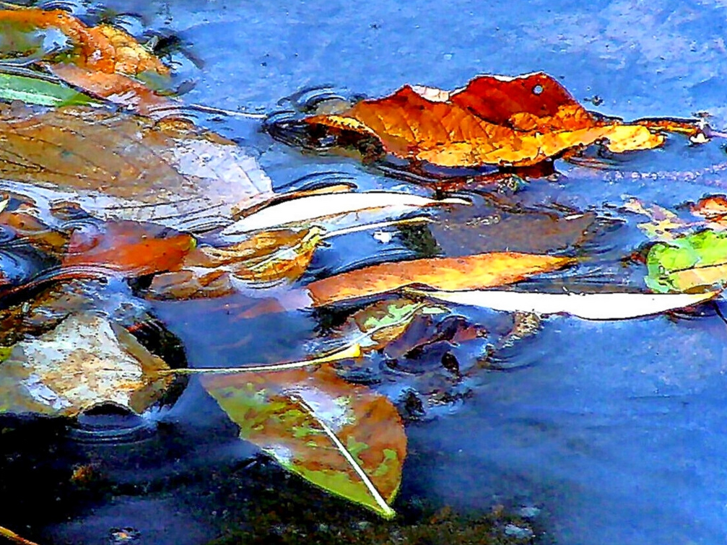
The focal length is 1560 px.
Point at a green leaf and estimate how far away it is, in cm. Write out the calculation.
Position in the image: (320, 431)
Edge pixels: (206, 376), (403, 476)
Size in pixels = sqrt((403 - 206)^2 + (476 - 376)^2) = 221 px
Real size: about 5.8 cm
Distance from the camera = focal length * real size / size in pixels = 1560 * 5.8 / 221 = 40.9 cm
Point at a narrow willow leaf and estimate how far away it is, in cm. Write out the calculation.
Position in the image: (573, 301)
Edge pixels: (412, 290), (712, 297)
Size in pixels = sqrt((712 - 412)^2 + (297 - 290)^2) = 300 px
Real size: about 8.6 cm
Distance from the camera = focal length * real size / size in pixels = 1560 * 8.6 / 300 = 44.7 cm
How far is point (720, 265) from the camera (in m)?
0.461
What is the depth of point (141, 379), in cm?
42.6
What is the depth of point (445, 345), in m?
0.440
